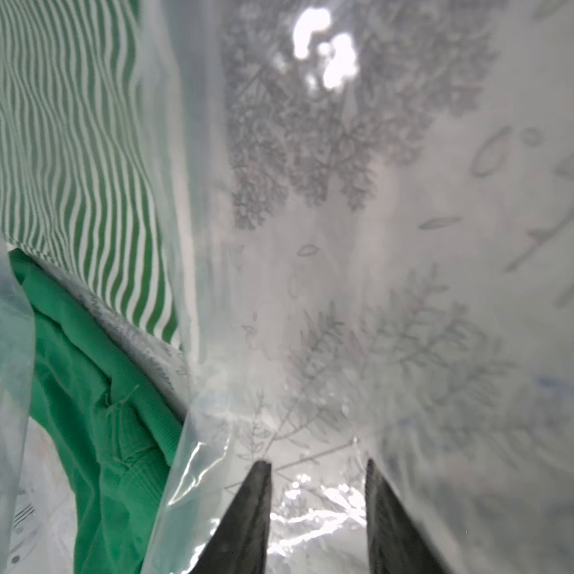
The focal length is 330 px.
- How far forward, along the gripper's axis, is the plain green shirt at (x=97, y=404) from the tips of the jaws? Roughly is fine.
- 3 in
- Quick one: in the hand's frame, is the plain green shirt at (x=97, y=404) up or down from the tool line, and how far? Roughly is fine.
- 2 in down
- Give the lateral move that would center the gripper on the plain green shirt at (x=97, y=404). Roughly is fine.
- 5 in left
